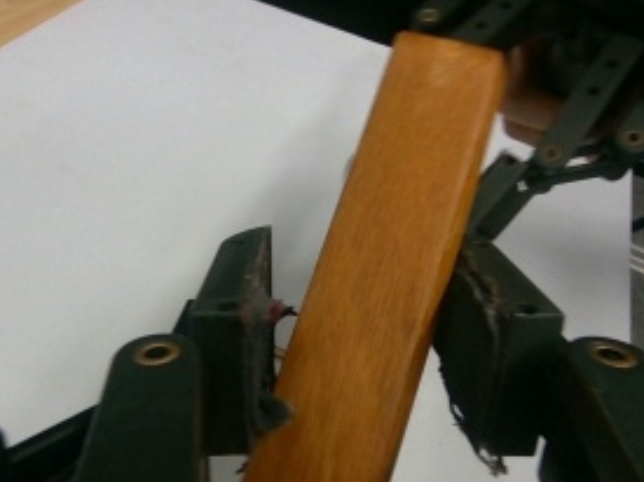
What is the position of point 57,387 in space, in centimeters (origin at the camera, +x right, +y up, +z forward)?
(-12.8, -7.1, 23.9)

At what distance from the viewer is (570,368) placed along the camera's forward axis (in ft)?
0.22

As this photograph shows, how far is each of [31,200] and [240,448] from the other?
11.46 inches

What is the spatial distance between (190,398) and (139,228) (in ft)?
0.88

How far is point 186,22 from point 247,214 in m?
0.24

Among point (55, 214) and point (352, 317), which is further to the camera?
point (55, 214)

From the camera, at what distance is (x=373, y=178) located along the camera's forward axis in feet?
0.32

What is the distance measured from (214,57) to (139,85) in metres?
0.07

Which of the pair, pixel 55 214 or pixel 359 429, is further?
pixel 55 214

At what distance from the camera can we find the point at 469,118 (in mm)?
99

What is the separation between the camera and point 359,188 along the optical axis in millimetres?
97

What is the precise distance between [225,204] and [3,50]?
9.41 inches

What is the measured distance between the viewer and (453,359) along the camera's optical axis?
3.47 inches

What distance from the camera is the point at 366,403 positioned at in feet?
0.28

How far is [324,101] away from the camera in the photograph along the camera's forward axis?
42.3cm

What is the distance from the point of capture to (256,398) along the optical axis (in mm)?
79

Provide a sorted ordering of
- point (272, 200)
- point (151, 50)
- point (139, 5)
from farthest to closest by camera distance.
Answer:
1. point (139, 5)
2. point (151, 50)
3. point (272, 200)

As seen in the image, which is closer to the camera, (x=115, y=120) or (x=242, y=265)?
(x=242, y=265)

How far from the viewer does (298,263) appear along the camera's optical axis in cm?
31.2

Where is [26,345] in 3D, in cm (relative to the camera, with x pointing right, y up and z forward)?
(-14.9, -5.3, 24.9)

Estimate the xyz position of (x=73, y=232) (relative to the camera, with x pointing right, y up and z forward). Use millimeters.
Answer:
(-148, 5, 297)

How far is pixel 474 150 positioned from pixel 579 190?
35.2cm

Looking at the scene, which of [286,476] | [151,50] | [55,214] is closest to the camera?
[286,476]
